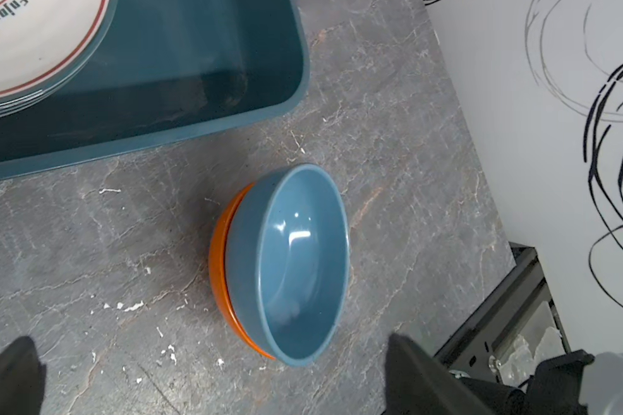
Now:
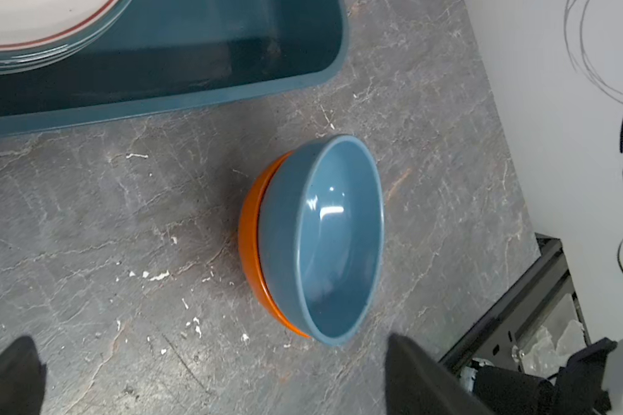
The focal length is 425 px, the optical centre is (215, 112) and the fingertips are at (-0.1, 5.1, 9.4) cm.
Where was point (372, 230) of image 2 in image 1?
[338, 254]
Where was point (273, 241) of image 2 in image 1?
[238, 269]
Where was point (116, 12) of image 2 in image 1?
[84, 58]
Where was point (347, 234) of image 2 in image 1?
[315, 258]
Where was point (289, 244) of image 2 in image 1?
[251, 273]
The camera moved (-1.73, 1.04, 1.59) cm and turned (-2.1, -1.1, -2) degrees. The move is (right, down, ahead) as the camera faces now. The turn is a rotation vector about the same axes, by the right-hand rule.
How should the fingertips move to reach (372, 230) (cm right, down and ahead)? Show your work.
In image 1: (338, 254)
Lens distortion: small
Without the rotation = (338, 254) rotated by (2.1, 1.1, 2) degrees = (341, 242)
Shift in x = 341 - 372 = -31 px
Pixels from centre = 341 - 215 = 126 px
Depth = (focal length * move right - pixels from centre * move ahead) / shift = (425 * (-1.73) - 126 * 1.59) / (-31) = (-735.25 - 200.34) / (-31) = -935.59 / (-31) = 30.2 cm
Right of the camera ≈ 11.2 cm
Down from the camera ≈ 7.9 cm
From the fingertips = (right, down, depth) - fingertips = (11.2, 7.9, 30.2) - (-0.1, 5.1, 9.4) = (11.3, 2.8, 20.8) cm
Would the fingertips close on that exact spot? no
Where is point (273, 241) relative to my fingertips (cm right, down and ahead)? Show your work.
In image 1: (238, 269)
Lens distortion: small
Without the rotation = (238, 269) rotated by (2.1, 1.1, 2) degrees = (241, 253)
Shift in x = 241 - 273 = -32 px
Pixels from centre = 241 - 215 = 26 px
Depth = (focal length * move right - pixels from centre * move ahead) / shift = (425 * (-1.73) - 26 * 1.59) / (-32) = (-735.25 - 41.34) / (-32) = -776.59 / (-32) = 24.3 cm
Right of the camera ≈ 3.3 cm
Down from the camera ≈ 6.8 cm
From the fingertips = (right, down, depth) - fingertips = (3.3, 6.8, 24.3) - (-0.1, 5.1, 9.4) = (3.4, 1.7, 14.9) cm
Would the fingertips close on that exact spot? no
